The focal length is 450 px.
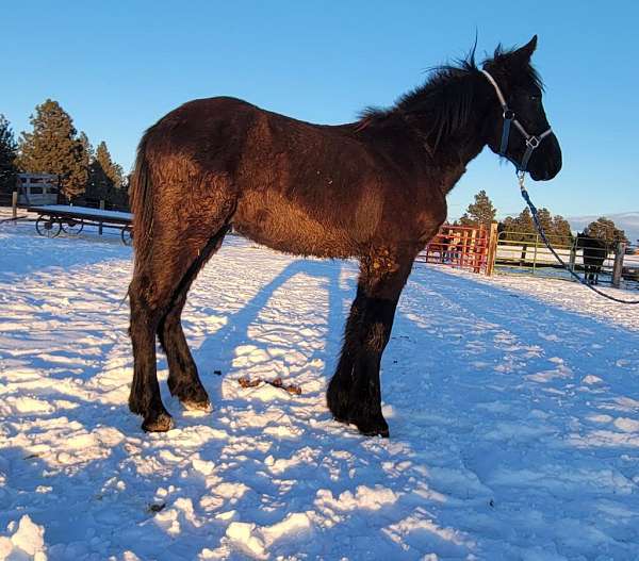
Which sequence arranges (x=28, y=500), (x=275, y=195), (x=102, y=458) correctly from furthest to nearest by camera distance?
(x=275, y=195) → (x=102, y=458) → (x=28, y=500)

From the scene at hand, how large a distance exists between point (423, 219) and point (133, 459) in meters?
2.27

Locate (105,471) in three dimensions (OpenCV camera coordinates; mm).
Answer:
(-1060, 947, 2215)

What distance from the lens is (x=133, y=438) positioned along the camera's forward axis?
257 centimetres

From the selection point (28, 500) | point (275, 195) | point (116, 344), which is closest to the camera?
point (28, 500)

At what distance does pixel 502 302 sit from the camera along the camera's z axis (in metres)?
9.93

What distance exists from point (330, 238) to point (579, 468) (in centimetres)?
201

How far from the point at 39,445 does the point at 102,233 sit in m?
20.6

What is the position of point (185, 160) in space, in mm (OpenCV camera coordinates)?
(-818, -736, 2729)

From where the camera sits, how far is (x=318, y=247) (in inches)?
119

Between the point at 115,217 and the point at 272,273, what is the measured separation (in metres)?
7.86

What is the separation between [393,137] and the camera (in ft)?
10.6

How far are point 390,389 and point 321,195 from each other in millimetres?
1883

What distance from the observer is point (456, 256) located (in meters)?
23.1

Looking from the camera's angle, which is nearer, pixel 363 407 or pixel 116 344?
pixel 363 407

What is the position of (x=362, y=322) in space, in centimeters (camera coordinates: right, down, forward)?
(30, 29, 310)

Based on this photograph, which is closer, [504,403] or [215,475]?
[215,475]

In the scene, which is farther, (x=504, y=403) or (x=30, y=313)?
(x=30, y=313)

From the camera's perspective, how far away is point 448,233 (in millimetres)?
23047

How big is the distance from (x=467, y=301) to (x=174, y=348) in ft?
25.6

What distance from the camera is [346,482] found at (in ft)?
7.42

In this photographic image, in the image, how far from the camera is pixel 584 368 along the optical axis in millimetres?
4828

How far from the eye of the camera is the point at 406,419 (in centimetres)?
323
